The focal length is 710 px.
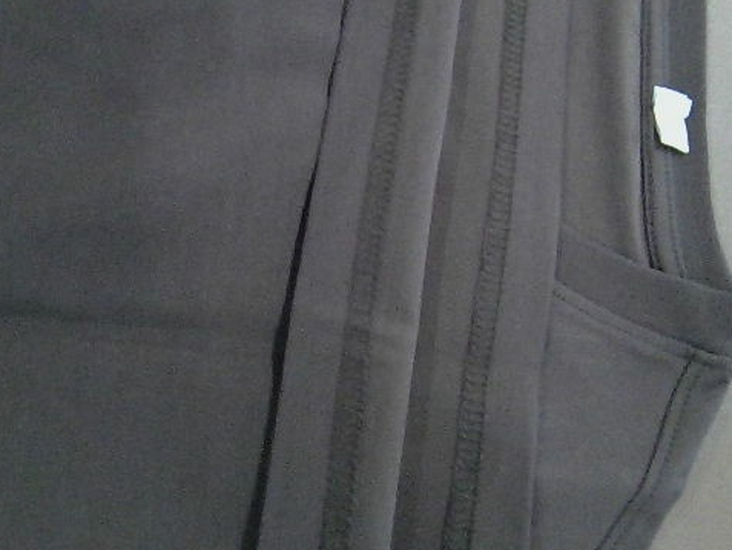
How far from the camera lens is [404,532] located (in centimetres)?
17.7

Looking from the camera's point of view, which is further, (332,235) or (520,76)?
(520,76)

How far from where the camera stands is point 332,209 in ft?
0.608

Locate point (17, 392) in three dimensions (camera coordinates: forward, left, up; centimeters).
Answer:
(16.2, 7.9, -2.7)

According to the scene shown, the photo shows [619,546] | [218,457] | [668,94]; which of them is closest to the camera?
[218,457]

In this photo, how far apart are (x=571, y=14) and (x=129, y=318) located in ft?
0.509

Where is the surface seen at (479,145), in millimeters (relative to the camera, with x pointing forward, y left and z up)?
(199, -32, 36)

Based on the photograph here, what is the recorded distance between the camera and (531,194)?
0.657 feet

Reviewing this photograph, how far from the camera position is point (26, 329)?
0.164m

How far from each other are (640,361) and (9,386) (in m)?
0.163

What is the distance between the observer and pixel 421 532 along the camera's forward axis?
0.583ft

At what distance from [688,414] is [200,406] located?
0.134 m

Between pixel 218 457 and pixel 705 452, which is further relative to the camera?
pixel 705 452

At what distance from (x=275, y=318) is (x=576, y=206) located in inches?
3.63

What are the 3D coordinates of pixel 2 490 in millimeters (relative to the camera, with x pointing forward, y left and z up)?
(158, 81, -48)

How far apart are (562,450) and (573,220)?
0.064m

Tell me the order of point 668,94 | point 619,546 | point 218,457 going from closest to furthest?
point 218,457, point 619,546, point 668,94

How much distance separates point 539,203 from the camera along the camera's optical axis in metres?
0.200

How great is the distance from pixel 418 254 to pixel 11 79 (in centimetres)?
11.1

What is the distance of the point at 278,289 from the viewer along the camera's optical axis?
0.587 feet

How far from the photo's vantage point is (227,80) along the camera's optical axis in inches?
7.29

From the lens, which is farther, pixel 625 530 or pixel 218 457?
pixel 625 530

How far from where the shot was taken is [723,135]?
8.74 inches
